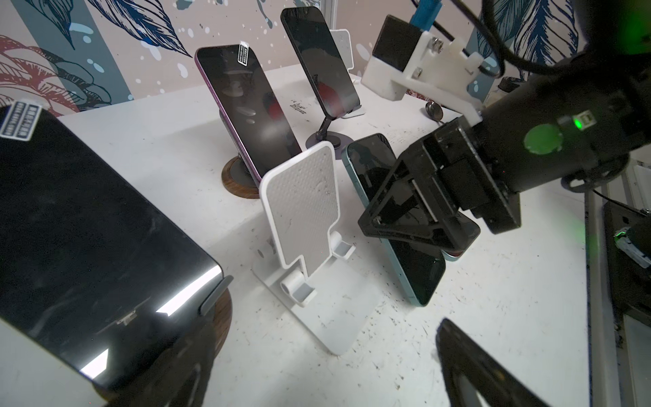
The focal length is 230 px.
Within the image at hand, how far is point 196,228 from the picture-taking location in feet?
0.810

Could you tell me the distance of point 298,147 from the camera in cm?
29.3

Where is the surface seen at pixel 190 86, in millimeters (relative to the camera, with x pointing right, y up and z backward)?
(-320, 249, -546)

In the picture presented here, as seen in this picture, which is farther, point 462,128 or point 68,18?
point 68,18

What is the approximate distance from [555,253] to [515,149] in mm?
226

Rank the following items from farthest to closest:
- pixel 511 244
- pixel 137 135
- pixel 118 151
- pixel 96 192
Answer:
pixel 137 135 > pixel 118 151 > pixel 511 244 > pixel 96 192

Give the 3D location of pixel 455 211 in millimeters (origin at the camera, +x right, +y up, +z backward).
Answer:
(76, -7, -134)

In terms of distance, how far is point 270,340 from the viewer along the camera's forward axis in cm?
17.9

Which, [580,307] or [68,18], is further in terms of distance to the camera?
[68,18]

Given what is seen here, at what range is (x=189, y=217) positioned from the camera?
10.08 inches

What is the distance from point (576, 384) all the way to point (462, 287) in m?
0.092

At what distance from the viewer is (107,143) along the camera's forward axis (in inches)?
13.35

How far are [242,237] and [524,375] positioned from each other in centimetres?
26.7

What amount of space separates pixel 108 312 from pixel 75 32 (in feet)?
1.697

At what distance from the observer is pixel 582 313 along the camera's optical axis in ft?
0.708

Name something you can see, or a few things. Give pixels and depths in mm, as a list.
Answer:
- phone [414,271]: 198 mm
- counter [493,317]: 207 mm
- white stand [303,197]: 144 mm

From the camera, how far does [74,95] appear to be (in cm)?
41.1

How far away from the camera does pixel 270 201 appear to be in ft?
0.425
